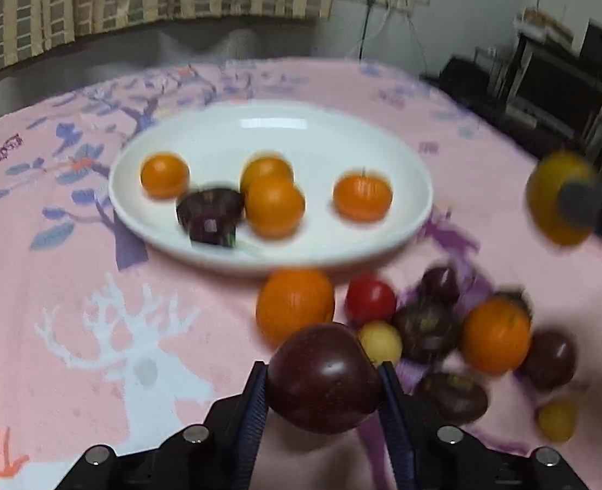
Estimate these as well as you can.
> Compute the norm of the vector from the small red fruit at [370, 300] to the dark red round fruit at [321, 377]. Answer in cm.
Somewhere around 8.2 cm.
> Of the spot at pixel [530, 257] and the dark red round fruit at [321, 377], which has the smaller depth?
The dark red round fruit at [321, 377], it seems.
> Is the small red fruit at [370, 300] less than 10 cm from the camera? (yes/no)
No
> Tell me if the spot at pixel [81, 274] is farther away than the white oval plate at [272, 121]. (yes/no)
No
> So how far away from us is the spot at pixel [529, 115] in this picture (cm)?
121.1 cm from the camera.
